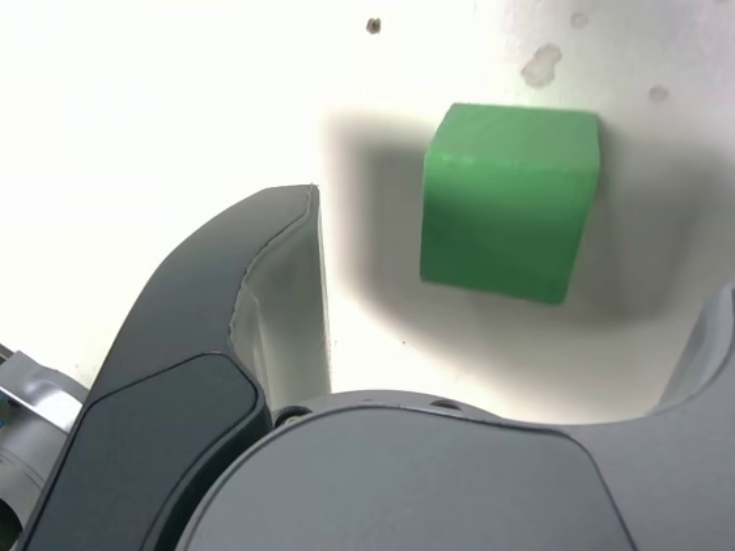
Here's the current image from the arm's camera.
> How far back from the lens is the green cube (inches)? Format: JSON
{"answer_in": 4.9}
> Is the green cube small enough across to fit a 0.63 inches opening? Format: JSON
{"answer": false}
